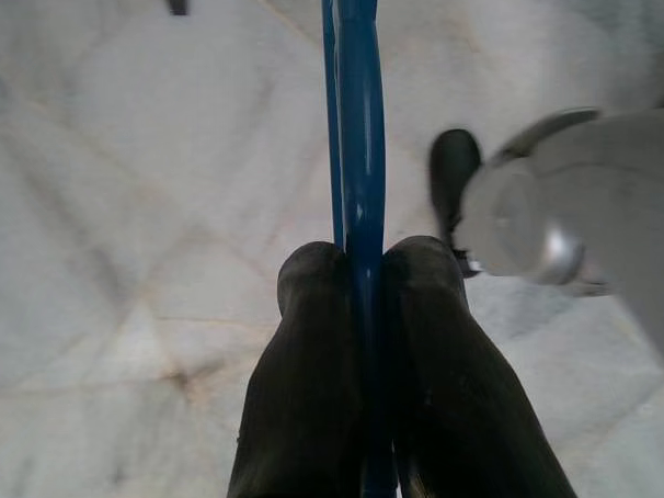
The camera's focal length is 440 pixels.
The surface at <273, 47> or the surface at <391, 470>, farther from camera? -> the surface at <273, 47>
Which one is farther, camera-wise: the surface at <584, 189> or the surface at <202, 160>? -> the surface at <202, 160>
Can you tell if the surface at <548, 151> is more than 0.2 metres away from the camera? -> yes
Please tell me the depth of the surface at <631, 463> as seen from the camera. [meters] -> 0.635 metres
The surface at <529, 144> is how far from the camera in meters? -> 0.269 metres
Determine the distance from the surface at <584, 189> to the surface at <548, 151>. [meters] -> 0.039 metres
